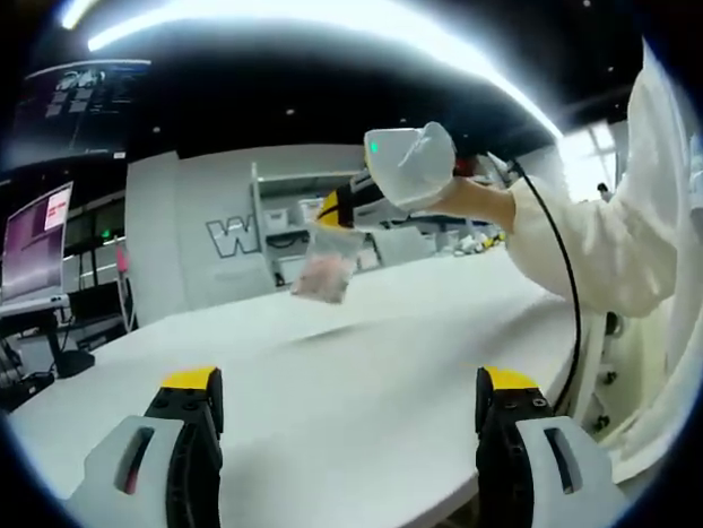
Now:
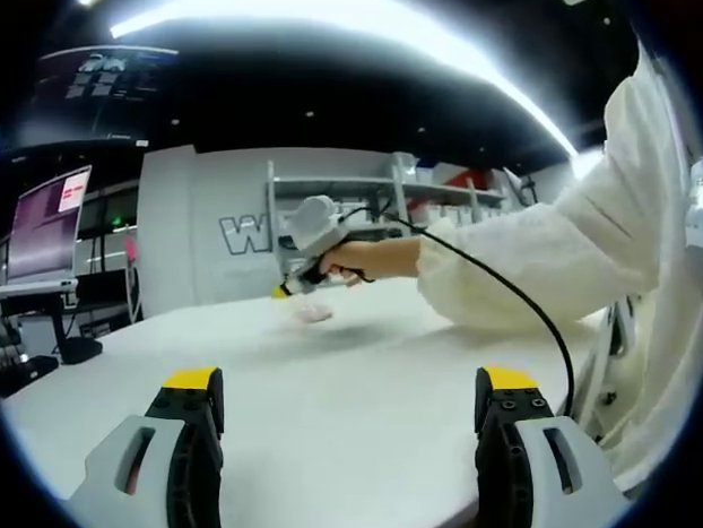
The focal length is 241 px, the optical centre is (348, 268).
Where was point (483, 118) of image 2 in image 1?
[465, 105]
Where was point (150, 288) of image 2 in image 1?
[143, 298]
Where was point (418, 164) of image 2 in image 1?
hidden
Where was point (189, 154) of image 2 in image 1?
[172, 160]
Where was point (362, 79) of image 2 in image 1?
[341, 74]
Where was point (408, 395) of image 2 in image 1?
[383, 386]
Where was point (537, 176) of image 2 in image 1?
[523, 160]
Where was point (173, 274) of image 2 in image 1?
[165, 282]
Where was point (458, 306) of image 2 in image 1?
moved
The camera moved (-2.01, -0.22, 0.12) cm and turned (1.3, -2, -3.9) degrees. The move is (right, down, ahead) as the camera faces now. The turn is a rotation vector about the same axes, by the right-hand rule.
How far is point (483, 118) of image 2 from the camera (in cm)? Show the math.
Same point in image 1: (465, 105)
Lens distortion: too large to triangulate
Depth by eye: about 275.8 cm
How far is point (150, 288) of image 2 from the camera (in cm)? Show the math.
Same point in image 1: (143, 298)
Lens distortion: too large to triangulate
Depth by eye: about 197.5 cm
